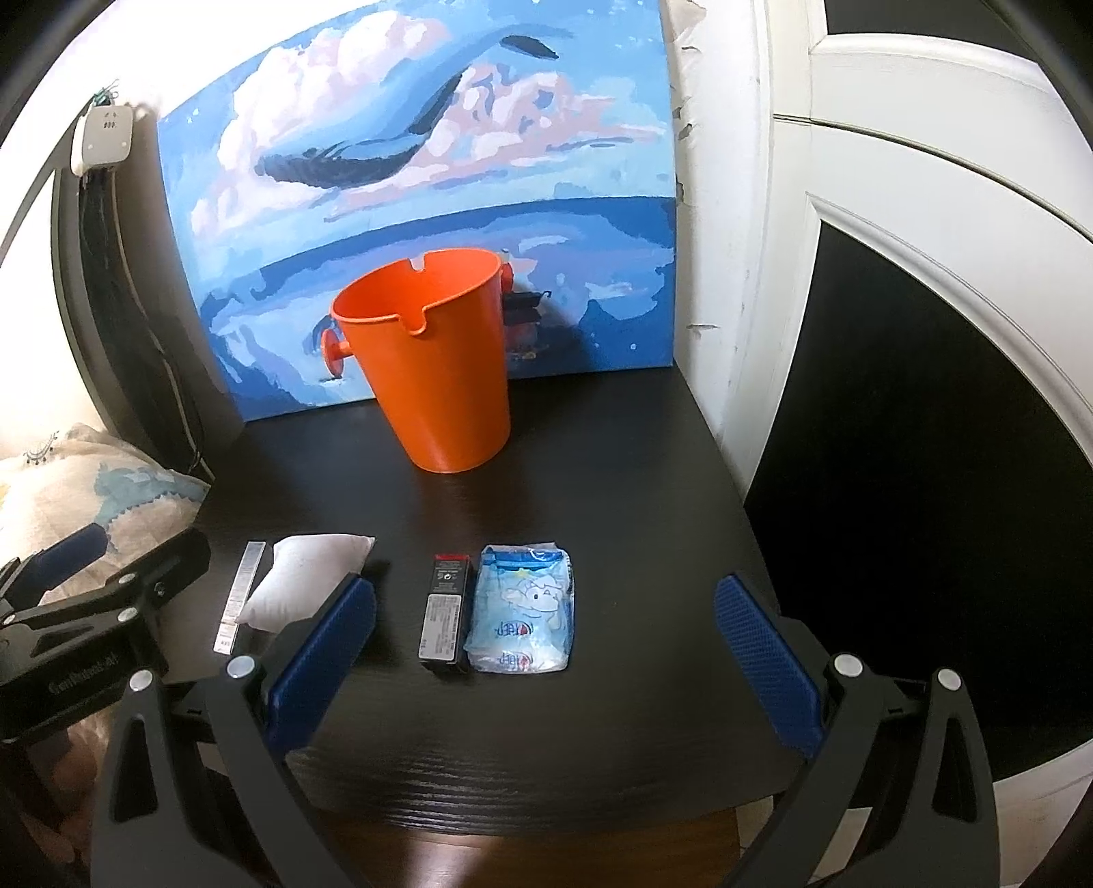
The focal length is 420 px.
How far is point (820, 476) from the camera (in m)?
0.308
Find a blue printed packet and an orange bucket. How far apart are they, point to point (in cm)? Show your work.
Blue printed packet: pixel (521, 618), depth ≈ 22.2 cm
Orange bucket: pixel (427, 334), depth ≈ 22.6 cm
Offset in the image plane ≈ 16.9 cm
Depth offset = 22.6 − 22.2 = 0.4 cm
Total distance = √(offset in the image plane² + depth offset²) = √(16.9² + 0.4²) = 16.9 cm
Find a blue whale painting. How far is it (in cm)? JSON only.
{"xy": [400, 128], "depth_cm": 24.1}
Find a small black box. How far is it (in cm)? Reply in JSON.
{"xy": [445, 621], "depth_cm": 21.7}
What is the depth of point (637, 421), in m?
0.346
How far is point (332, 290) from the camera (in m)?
0.327
